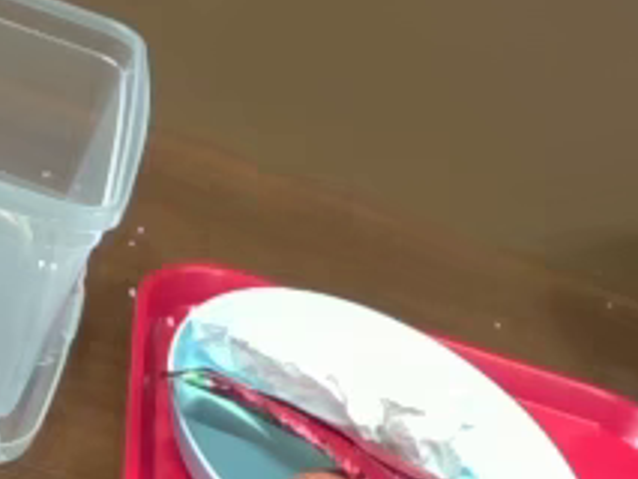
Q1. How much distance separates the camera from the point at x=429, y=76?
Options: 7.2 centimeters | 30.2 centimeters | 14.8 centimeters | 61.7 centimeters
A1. 61.7 centimeters

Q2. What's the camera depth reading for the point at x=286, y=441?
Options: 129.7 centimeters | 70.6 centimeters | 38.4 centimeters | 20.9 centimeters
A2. 38.4 centimeters

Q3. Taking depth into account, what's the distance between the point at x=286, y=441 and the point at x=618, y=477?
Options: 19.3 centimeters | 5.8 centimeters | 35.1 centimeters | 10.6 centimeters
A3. 19.3 centimeters

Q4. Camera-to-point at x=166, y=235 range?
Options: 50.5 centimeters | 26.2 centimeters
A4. 50.5 centimeters

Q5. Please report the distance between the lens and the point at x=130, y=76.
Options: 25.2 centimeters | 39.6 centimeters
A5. 39.6 centimeters

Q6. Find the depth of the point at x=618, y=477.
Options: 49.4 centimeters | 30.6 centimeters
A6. 49.4 centimeters

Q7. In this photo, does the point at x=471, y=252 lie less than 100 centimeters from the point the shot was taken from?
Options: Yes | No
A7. Yes

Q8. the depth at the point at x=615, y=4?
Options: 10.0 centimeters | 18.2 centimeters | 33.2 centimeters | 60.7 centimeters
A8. 60.7 centimeters

